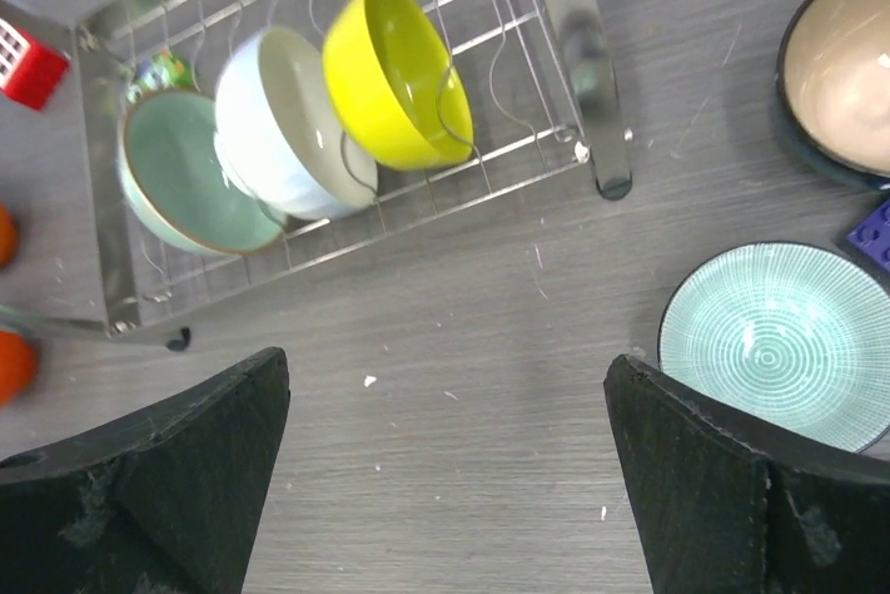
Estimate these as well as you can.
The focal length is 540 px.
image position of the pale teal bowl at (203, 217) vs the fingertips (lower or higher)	higher
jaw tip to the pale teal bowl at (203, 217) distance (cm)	29.2
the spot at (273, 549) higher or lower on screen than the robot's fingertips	lower
